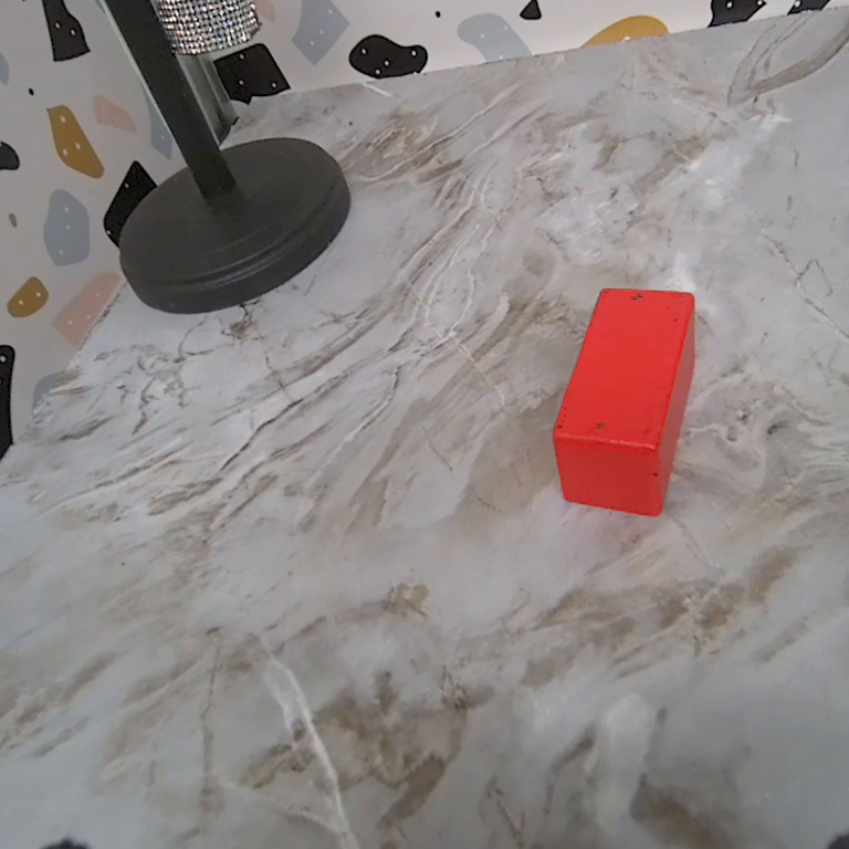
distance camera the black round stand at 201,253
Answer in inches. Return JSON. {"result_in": 12.6}
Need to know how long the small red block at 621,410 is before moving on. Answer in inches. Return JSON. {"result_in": 2.4}
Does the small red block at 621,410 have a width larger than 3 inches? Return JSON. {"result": false}
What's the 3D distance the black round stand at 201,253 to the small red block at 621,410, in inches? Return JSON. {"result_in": 8.2}
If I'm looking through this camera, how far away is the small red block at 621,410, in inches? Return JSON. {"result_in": 7.8}
